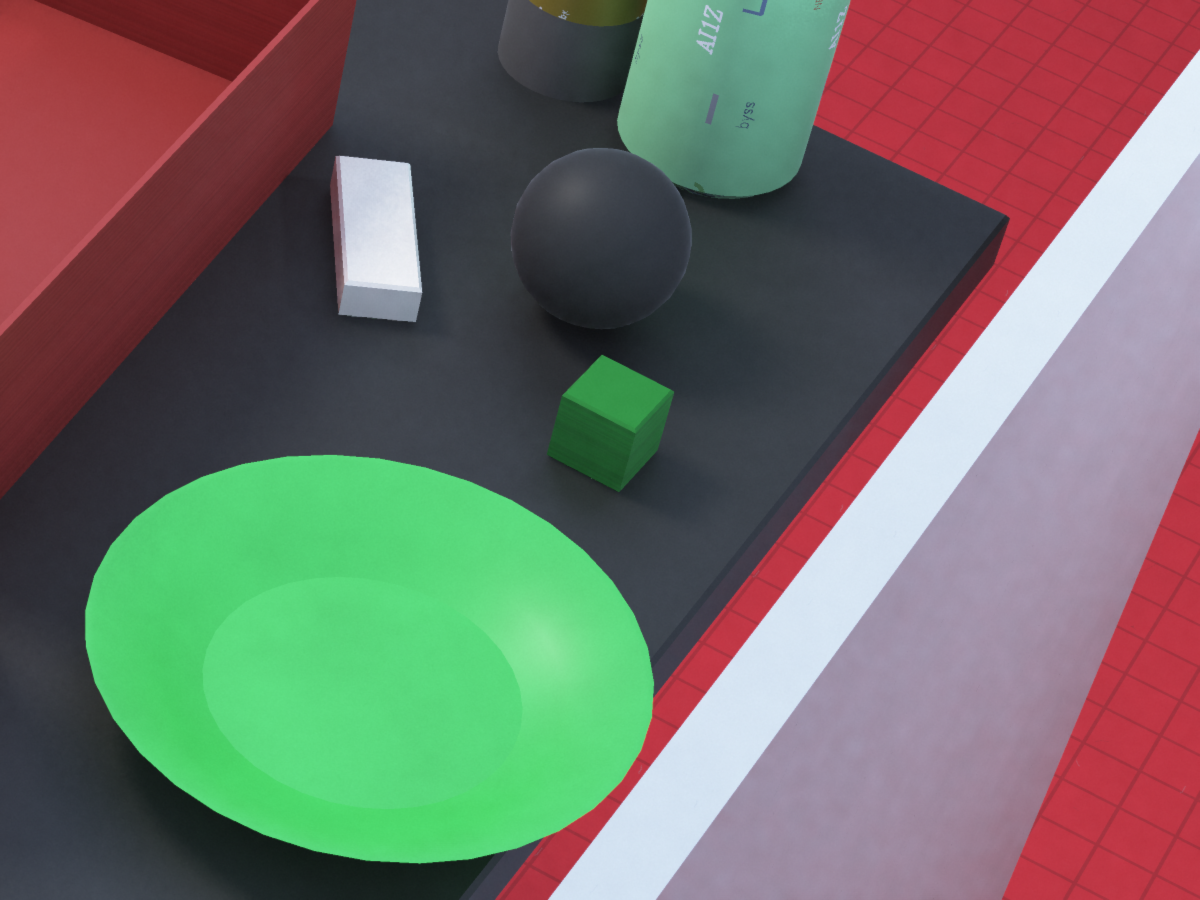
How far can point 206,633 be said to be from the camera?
1.185m

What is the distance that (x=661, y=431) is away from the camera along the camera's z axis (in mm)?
1308

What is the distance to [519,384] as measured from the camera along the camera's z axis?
1.331m

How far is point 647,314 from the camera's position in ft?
4.424

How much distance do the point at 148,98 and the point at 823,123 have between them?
5.130ft

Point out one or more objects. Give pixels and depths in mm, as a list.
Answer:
- ball [601, 238]: 1317 mm
- block [610, 423]: 1277 mm

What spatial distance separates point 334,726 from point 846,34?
1957 millimetres

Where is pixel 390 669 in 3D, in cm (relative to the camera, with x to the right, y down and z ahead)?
(-7.3, 7.6, 119.2)

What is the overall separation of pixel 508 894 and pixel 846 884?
1111mm

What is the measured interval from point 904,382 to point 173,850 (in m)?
1.619

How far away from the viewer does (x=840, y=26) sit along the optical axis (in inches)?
55.79

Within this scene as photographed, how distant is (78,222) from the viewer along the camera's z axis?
1345mm

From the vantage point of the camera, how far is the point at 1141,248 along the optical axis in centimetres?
104.2

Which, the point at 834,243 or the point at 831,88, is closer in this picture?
the point at 834,243

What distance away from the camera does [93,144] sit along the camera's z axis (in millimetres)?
1385

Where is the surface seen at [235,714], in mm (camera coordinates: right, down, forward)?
(-123, 89, 1160)

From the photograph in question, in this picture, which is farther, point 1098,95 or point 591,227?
point 1098,95

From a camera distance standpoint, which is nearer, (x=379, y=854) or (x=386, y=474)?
(x=379, y=854)
